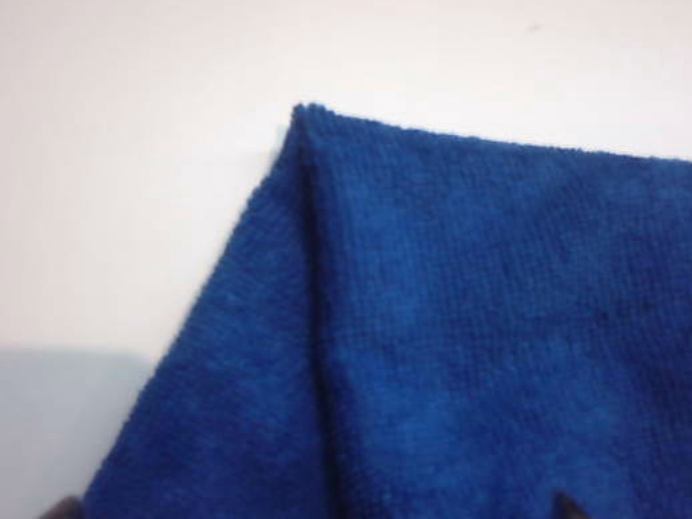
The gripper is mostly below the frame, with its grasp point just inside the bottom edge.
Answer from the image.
what in-plane offset gets the end effector aligned with the blue rag in the wrist cam view Answer: I'd say 23 mm to the right and 7 mm up.
Please estimate how far the blue rag lies ahead of the gripper tips along its pointing axis. Answer: Something like 40 mm.
